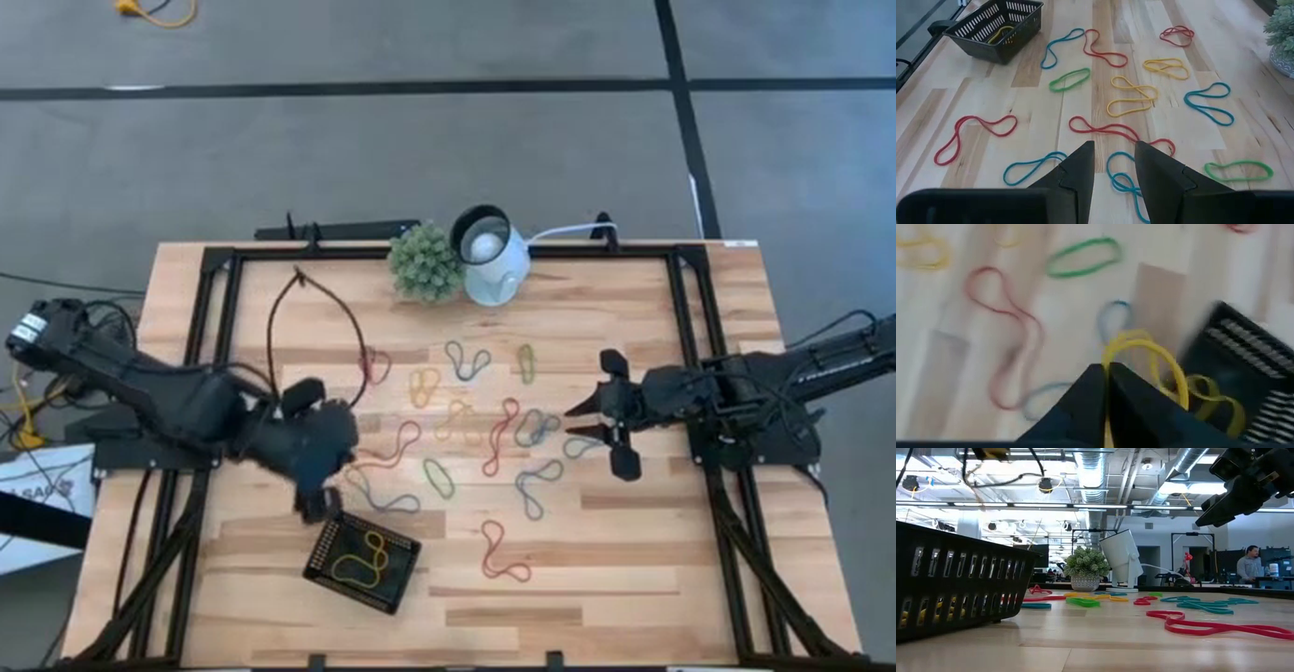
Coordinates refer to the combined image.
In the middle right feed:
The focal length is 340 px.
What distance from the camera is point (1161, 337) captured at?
1.052 ft

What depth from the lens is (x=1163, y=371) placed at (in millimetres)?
314

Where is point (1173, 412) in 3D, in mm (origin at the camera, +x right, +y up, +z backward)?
(17, -16, -73)

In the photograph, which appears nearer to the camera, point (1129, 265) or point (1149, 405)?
point (1149, 405)

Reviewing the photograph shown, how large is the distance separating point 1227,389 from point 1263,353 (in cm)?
4.7

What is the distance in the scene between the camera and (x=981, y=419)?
29.3 cm

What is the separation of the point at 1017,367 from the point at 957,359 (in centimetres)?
5.3

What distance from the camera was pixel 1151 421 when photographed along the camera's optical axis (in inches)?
2.75

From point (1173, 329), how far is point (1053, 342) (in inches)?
4.46

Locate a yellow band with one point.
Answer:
(1144,353)

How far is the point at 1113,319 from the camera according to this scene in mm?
318

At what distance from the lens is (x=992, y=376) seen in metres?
0.299

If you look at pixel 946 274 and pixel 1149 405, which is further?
pixel 946 274

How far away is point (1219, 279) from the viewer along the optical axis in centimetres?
33.5

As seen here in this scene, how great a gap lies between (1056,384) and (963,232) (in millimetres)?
169

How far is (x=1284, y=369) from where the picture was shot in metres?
0.294

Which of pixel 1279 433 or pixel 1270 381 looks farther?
pixel 1270 381

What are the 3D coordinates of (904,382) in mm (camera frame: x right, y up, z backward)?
(-167, -41, -289)
